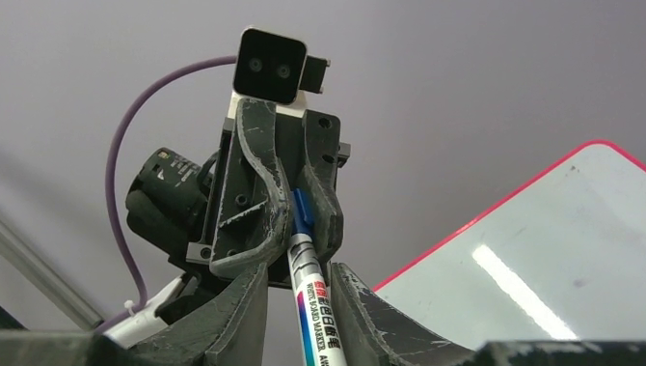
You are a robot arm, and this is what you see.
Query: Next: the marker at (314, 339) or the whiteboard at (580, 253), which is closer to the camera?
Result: the marker
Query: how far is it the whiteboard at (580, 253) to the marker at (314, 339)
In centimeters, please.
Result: 49.1 centimeters
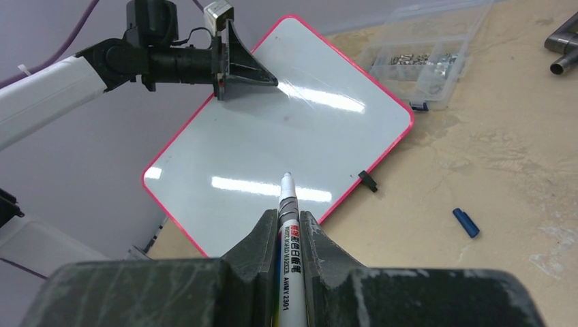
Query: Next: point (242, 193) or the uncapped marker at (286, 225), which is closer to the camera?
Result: the uncapped marker at (286, 225)
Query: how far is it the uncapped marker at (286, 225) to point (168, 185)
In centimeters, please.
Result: 47.7 centimeters
